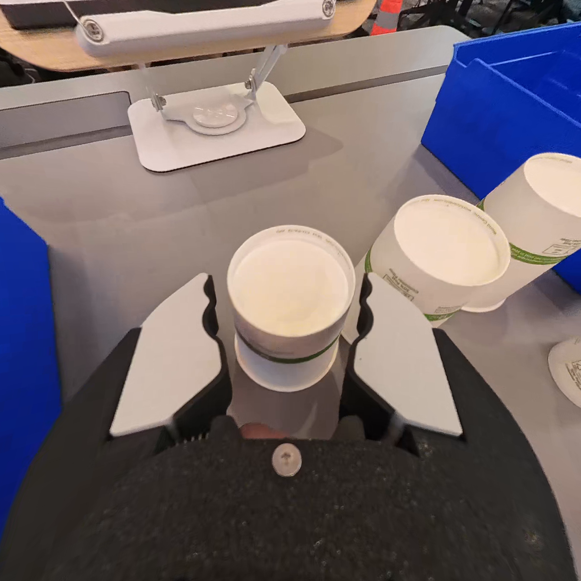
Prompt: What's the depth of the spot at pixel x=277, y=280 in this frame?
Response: Around 11.8 centimeters.

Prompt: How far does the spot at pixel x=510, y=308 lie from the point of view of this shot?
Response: Around 23.5 centimeters.

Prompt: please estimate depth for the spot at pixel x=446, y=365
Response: Around 7.3 centimeters.

